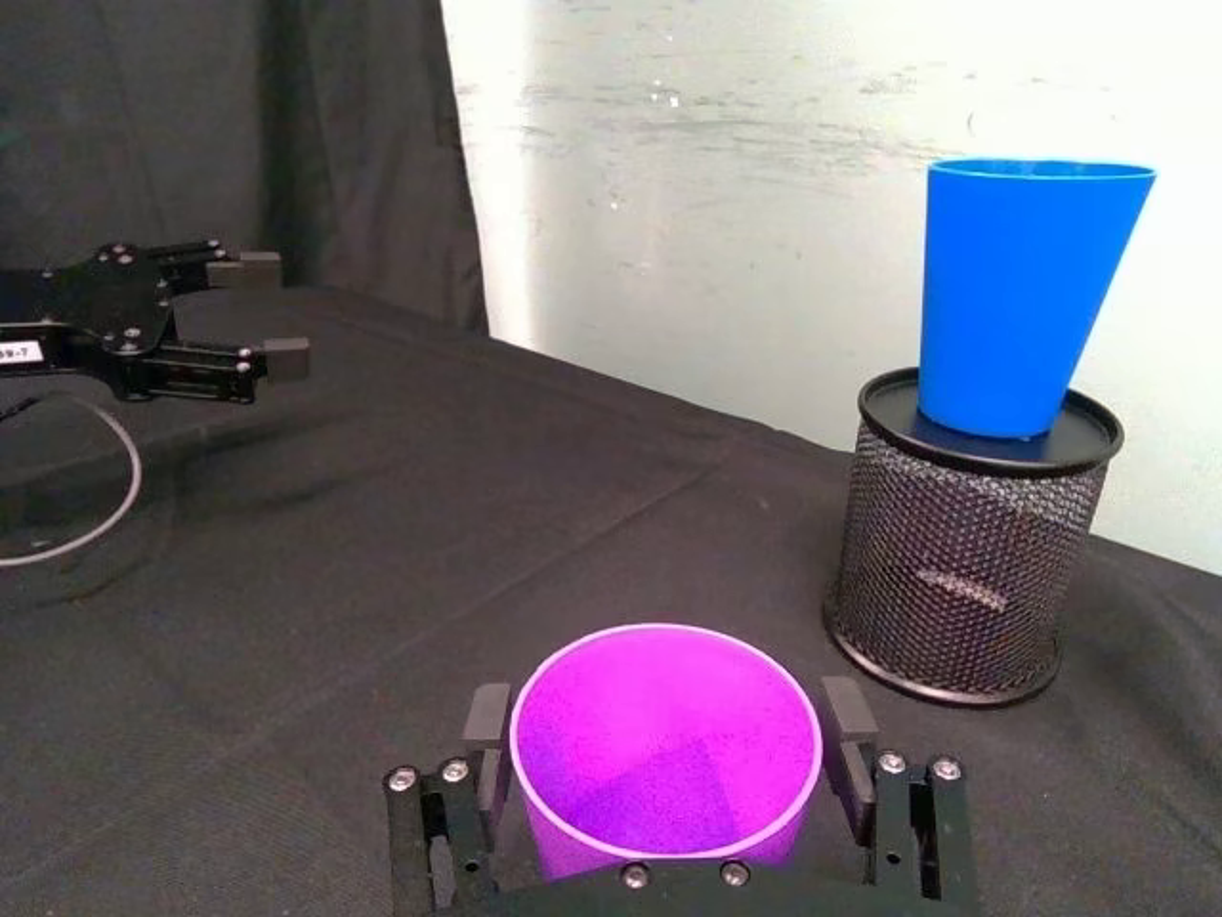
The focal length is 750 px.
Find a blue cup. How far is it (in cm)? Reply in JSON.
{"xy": [1024, 237], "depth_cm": 21.3}
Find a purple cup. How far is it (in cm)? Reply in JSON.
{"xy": [663, 740], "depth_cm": 16.8}
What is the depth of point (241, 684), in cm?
27.6
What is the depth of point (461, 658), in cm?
29.0
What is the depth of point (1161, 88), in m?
0.52
